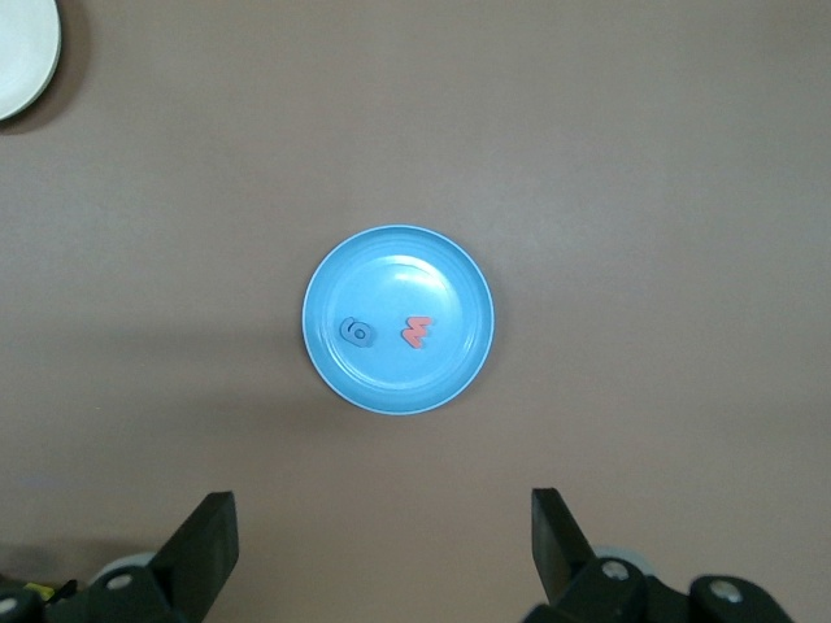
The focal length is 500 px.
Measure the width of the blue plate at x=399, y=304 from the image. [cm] 19.6 cm wide.
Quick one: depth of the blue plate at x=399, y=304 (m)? That's 0.533 m.
